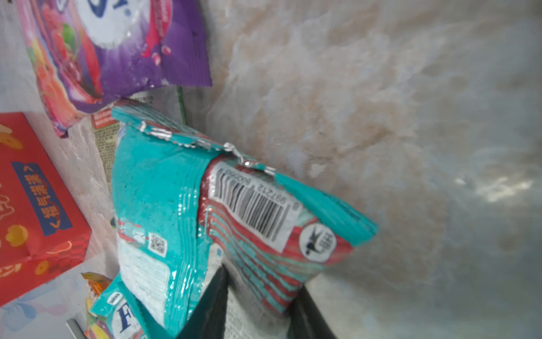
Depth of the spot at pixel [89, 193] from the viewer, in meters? 0.227 m or so.
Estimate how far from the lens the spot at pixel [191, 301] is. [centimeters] That's 9.7 cm.
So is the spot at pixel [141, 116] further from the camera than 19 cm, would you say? No
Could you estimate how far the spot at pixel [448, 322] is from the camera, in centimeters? Estimated at 7.4 cm.
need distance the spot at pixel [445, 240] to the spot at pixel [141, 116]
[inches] I get 5.4 in.
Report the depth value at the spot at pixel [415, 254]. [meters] Approximately 0.074 m.
